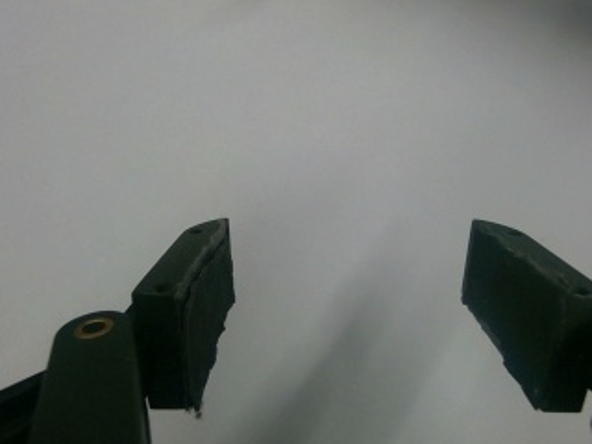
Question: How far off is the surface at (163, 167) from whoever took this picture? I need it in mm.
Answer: 210 millimetres

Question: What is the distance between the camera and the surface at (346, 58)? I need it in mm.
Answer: 260 millimetres

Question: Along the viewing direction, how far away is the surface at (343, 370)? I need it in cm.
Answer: 15.7 centimetres

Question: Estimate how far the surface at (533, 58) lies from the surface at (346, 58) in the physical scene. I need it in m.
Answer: 0.130 metres

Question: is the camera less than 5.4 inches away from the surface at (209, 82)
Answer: no

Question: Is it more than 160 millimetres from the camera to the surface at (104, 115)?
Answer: yes

